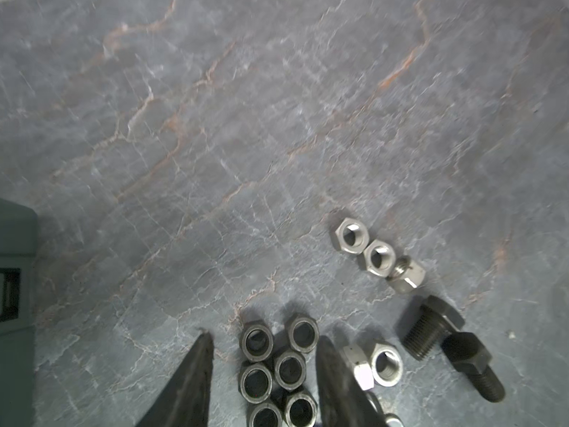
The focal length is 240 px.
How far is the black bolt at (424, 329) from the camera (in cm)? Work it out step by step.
Real size: about 4.1 cm
Opposite edges: (405, 347), (452, 306)
Size in pixels = sqrt((452 - 405)^2 + (347 - 306)^2) = 62 px
Distance = focal length * real size / size in pixels = 240 * 4.1 / 62 = 15.9 cm
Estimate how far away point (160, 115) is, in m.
0.188
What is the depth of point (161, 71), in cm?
19.5
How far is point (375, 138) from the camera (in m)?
0.204
